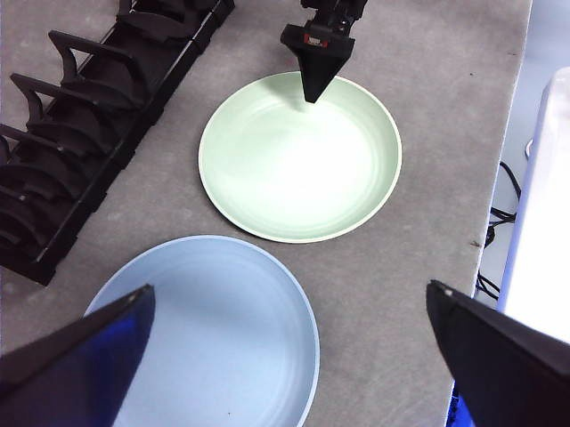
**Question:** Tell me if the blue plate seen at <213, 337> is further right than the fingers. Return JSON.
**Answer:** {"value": false}

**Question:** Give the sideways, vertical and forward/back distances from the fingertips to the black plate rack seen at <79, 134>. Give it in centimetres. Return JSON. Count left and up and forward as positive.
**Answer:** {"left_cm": 21.9, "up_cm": 0.2, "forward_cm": 30.7}

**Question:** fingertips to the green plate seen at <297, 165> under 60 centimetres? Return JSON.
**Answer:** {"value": true}

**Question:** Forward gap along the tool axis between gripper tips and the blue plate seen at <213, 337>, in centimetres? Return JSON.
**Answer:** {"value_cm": 17.1}

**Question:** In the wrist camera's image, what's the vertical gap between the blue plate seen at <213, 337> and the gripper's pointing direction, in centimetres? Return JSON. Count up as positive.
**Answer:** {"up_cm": -14.7}

